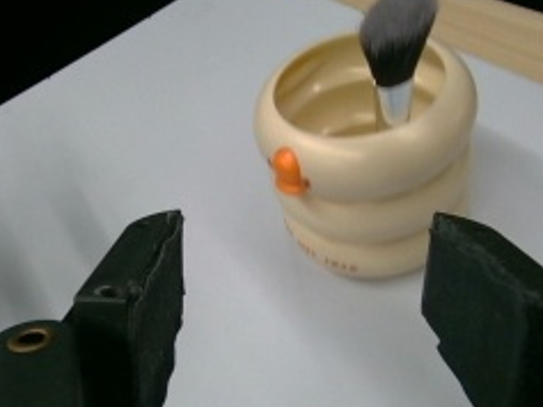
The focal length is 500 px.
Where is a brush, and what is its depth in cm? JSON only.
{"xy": [399, 17], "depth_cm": 16.1}
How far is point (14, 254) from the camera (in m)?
0.363
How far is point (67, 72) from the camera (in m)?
0.512
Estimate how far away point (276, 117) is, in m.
0.226
